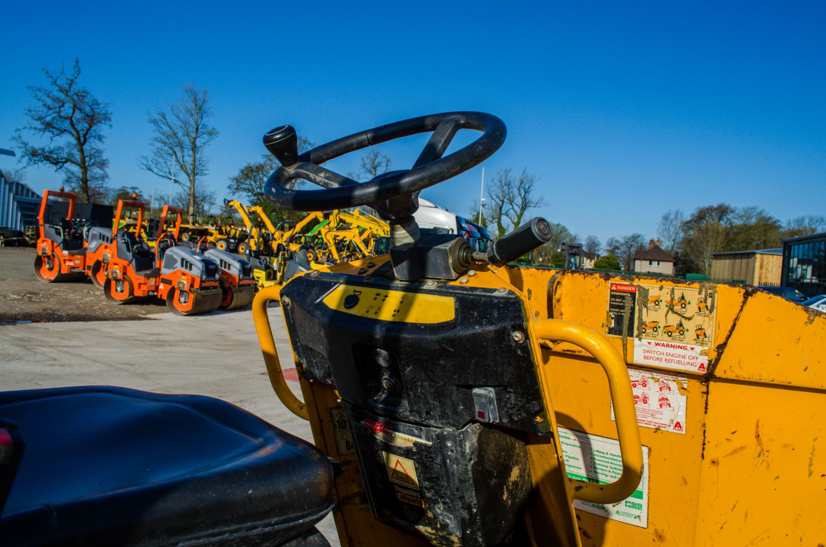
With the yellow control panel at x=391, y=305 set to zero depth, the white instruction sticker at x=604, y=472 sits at 323 mm.
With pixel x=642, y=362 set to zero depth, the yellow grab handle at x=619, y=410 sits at -331 mm.
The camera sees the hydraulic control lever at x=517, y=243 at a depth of 963 mm.
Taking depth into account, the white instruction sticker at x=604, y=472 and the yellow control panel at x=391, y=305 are 656 mm apart.
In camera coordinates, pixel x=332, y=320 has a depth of 1042 mm.
